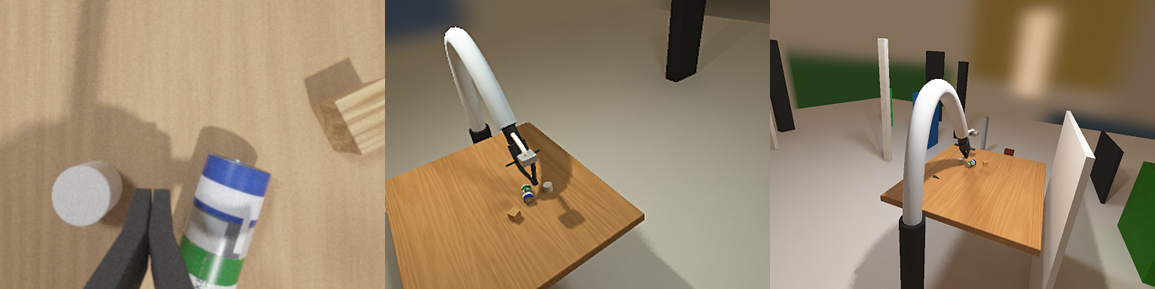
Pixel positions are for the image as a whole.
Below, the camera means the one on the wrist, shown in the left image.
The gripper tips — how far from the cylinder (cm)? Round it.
That's about 4 cm.

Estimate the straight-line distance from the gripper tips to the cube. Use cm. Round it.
Roughly 11 cm.

